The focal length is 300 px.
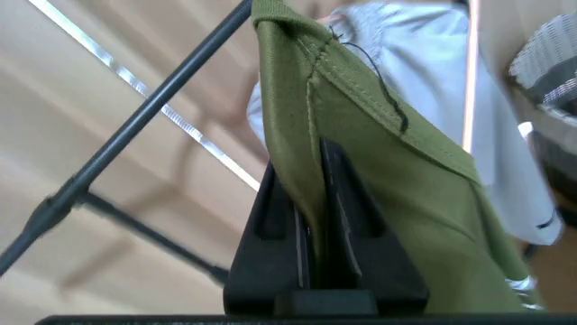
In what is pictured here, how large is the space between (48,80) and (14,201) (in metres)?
0.235

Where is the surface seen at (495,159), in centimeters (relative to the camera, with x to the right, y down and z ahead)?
(43.1, -0.5, 60.4)

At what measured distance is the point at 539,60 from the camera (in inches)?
41.19

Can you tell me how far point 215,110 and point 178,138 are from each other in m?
0.103

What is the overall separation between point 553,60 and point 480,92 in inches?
33.90

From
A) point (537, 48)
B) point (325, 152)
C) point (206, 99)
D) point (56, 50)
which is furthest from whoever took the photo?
point (537, 48)

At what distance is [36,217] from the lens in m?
0.421

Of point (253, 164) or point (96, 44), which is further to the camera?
point (253, 164)

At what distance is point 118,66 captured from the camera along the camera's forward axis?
54.9cm

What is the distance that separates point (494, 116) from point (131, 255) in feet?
2.733

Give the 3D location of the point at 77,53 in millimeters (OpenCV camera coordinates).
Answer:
(-372, -192, 522)

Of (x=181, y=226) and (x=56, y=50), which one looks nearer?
(x=56, y=50)

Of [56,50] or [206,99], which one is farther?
[206,99]

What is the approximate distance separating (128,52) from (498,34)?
3.681 ft

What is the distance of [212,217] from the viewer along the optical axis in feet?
2.569

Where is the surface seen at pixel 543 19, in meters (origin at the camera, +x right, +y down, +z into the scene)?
(0.886, -0.490, 1.014)

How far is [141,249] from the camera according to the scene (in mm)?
712

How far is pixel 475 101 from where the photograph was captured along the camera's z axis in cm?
52.5

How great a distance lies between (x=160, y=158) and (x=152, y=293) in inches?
13.90

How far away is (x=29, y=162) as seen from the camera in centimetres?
53.4

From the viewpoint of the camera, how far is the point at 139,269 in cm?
71.5

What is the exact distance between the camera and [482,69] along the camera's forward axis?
49.5cm

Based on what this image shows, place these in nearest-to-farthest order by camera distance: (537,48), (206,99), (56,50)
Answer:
(56,50)
(206,99)
(537,48)
